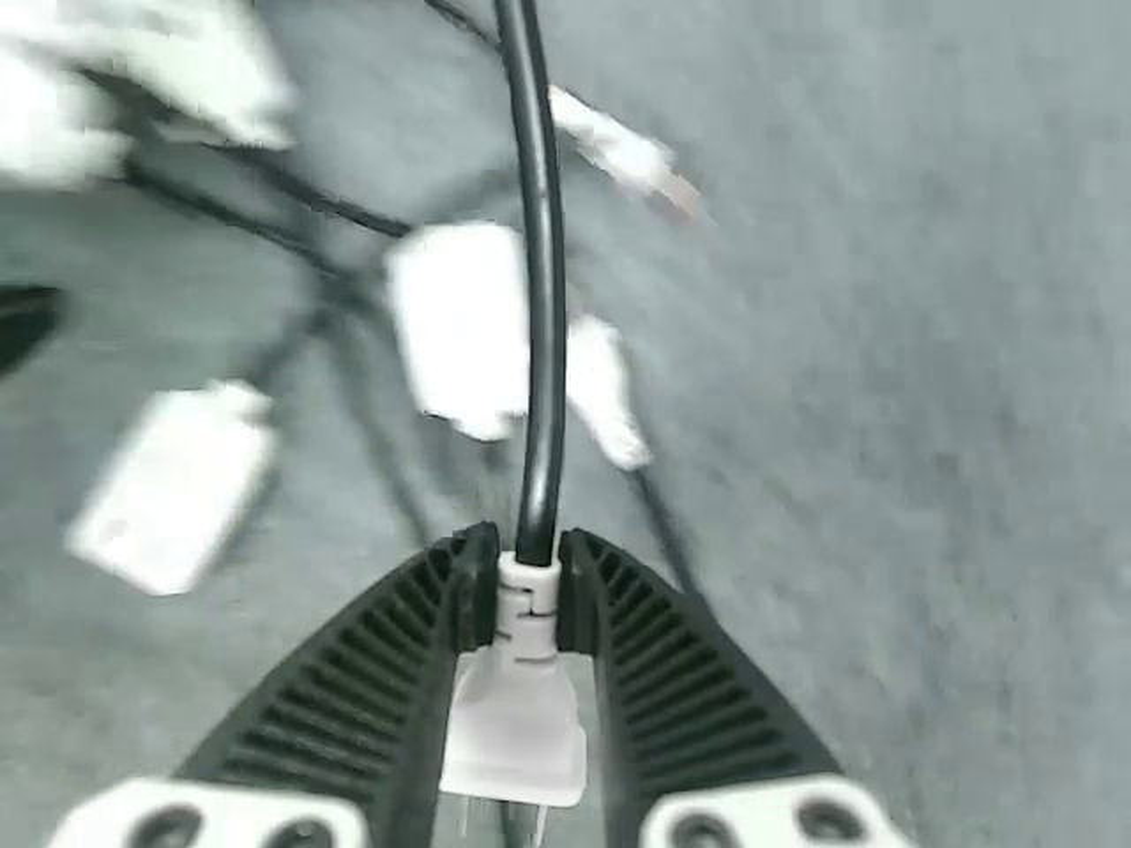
Cutting the photo along a vertical line between the white plug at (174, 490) and the white connector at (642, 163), which half, left or right, would the white plug end up in?
left
Which sits closer to the frame's left border: the white plug or the white connector?
the white plug
Reading the photo as a north-up map, which of the white plug or the white connector would you reach first when walking in from its northern edge?
the white connector
If the image is revealed gradually from the bottom up, which of the white connector or the white plug appears first?
the white plug
